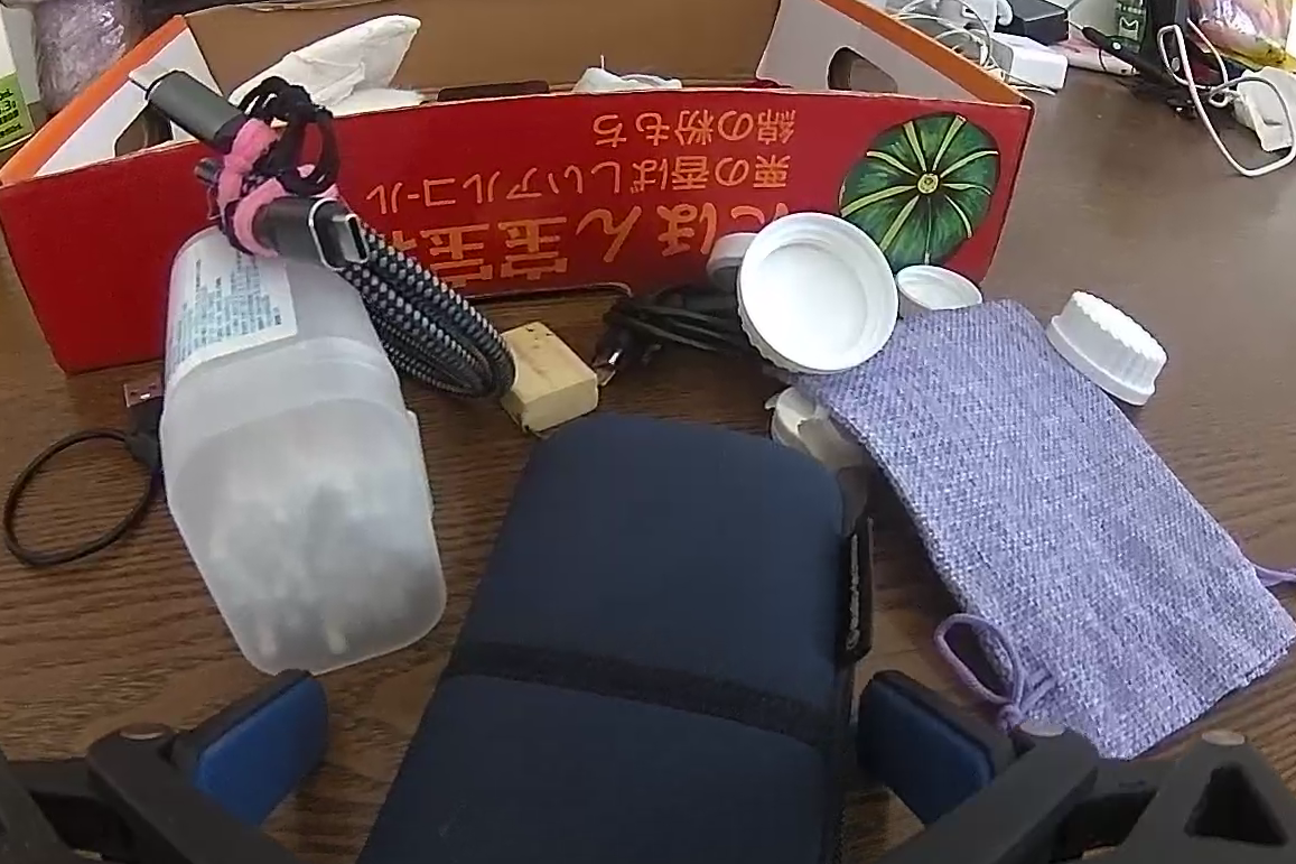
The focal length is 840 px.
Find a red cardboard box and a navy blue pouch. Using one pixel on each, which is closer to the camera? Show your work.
Red cardboard box: pixel (541, 192), depth ≈ 22.7 cm
Navy blue pouch: pixel (634, 737), depth ≈ 11.9 cm
Depths: 11.9 < 22.7
Closer to the camera: navy blue pouch
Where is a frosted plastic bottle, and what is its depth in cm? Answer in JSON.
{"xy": [292, 363], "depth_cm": 12.8}
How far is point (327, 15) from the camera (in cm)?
36.7
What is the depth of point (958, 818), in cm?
7.4
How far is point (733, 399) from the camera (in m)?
0.226
